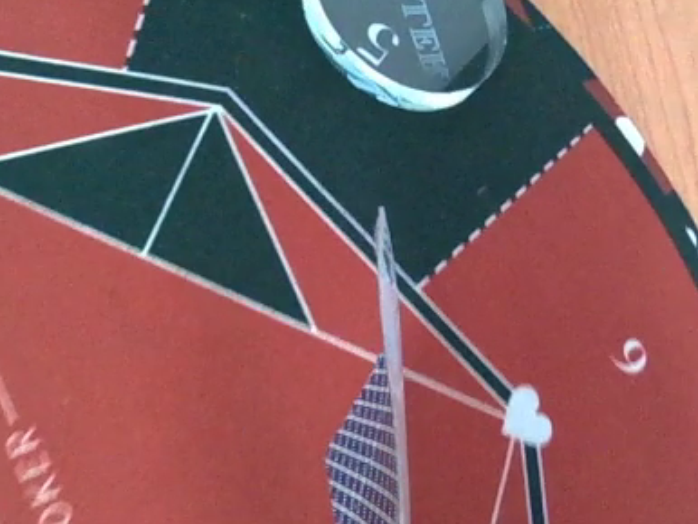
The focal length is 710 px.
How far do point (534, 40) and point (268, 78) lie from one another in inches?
3.64

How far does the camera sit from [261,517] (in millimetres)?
154

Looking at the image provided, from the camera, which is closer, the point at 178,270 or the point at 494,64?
the point at 178,270

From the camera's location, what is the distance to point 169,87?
0.583 ft

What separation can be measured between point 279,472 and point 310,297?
0.04 metres

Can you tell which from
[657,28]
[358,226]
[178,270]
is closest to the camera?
[178,270]

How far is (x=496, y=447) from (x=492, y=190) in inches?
2.88

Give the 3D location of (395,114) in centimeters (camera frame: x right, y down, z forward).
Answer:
(1.3, -4.0, 20.0)

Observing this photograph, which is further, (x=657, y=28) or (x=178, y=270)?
(x=657, y=28)

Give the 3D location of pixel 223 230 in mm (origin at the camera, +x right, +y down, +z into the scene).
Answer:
(-29, -7, 172)

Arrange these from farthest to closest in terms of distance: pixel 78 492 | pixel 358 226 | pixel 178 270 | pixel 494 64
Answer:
1. pixel 494 64
2. pixel 358 226
3. pixel 178 270
4. pixel 78 492

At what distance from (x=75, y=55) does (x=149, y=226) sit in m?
0.04

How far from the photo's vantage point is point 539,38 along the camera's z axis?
230 mm

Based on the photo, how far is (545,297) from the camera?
20.0cm

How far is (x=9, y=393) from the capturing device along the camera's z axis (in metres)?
0.14

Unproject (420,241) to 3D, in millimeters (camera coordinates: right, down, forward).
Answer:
(19, -5, 190)

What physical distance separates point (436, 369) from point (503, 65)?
0.10 m

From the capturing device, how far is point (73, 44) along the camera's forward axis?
17.3 centimetres

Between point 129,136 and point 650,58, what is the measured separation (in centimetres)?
18.2

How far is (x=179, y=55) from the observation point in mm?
182

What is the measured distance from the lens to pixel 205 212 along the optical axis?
0.17 metres

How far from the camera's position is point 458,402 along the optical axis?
180mm

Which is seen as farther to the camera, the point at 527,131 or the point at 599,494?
the point at 527,131
